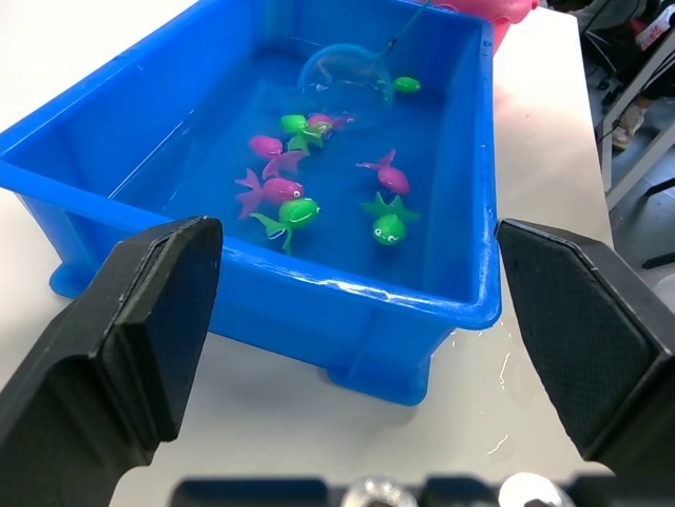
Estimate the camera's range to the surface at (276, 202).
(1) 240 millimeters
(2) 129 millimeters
1
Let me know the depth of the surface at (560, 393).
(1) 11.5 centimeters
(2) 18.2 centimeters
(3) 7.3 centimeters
3
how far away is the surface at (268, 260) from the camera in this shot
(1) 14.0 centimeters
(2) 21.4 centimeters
1
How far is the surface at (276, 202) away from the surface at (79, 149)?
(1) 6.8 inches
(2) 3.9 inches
2
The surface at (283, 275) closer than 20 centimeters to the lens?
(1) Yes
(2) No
1
